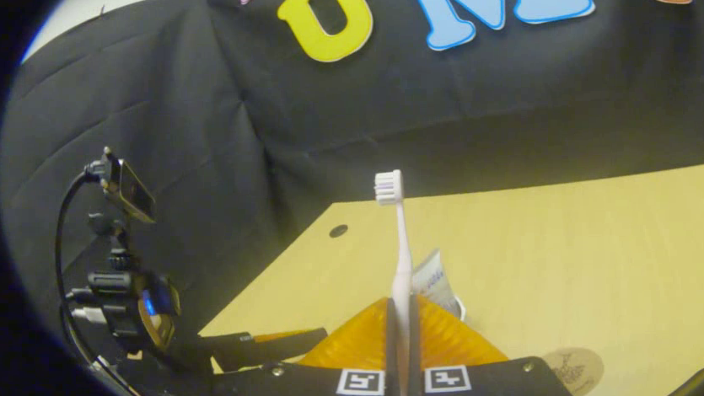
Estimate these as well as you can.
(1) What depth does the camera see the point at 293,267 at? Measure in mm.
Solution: Looks like 620mm.
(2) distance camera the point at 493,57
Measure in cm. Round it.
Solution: It's 40cm away.
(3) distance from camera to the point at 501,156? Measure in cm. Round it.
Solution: It's about 51cm away.
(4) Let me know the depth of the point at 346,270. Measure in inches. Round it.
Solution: Somewhere near 21in.
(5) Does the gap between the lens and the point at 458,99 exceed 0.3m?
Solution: Yes
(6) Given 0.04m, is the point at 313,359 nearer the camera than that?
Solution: No
